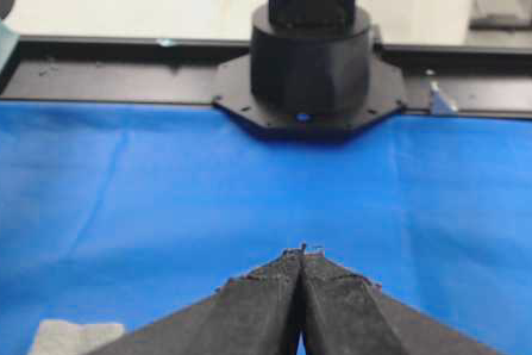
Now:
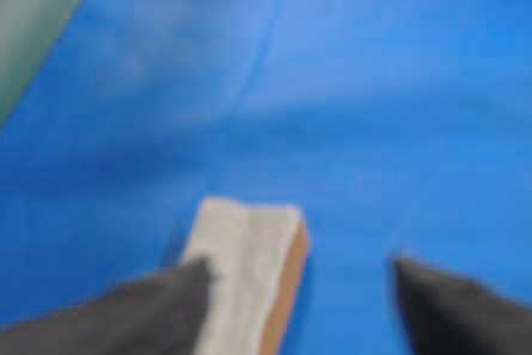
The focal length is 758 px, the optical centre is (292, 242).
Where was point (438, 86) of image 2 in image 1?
[241, 229]
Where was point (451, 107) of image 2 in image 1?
[251, 244]
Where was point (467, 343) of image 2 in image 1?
on the gripper
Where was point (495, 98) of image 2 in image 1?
[286, 236]
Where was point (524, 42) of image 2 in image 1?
[309, 194]
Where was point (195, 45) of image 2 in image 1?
[39, 204]
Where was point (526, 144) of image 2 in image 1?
hidden
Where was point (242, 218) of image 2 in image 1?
[74, 331]
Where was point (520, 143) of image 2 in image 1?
hidden
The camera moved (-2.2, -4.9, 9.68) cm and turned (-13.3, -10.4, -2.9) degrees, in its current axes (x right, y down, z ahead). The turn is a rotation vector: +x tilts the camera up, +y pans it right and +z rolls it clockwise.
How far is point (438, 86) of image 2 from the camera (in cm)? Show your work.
Same point in image 1: (241, 229)
Lens distortion: small
With the camera's turn undone = (241, 229) rotated by (13.3, 10.4, 2.9) degrees = (386, 49)
Parallax in x = 386 - 438 = -52 px
Pixels from centre = 386 - 292 = 94 px
Depth = (focal length * move right - pixels from centre * move ahead) / parallax = (758 * (-2.2) - 94 * 9.68) / (-52) = (-1667.6 - 909.92) / (-52) = -2577.52 / (-52) = 49.6 cm
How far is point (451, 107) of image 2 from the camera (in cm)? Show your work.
Same point in image 1: (251, 244)
Lens distortion: small
With the camera's turn undone = (251, 244) rotated by (13.3, 10.4, 2.9) degrees = (395, 65)
Parallax in x = 395 - 451 = -56 px
Pixels from centre = 395 - 292 = 103 px
Depth = (focal length * move right - pixels from centre * move ahead) / parallax = (758 * (-2.2) - 103 * 9.68) / (-56) = (-1667.6 - 997.04) / (-56) = -2664.64 / (-56) = 47.6 cm
